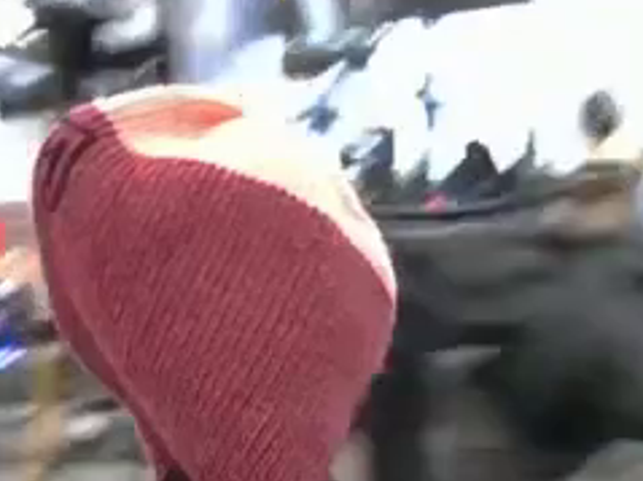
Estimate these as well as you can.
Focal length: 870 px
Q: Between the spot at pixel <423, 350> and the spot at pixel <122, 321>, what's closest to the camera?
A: the spot at pixel <122, 321>
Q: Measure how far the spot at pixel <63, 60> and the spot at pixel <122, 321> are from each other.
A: 100.7 centimeters
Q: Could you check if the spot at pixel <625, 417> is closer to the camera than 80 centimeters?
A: yep
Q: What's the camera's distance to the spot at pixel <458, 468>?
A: 35.2 centimeters
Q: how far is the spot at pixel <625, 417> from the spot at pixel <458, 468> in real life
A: 6.3 centimeters
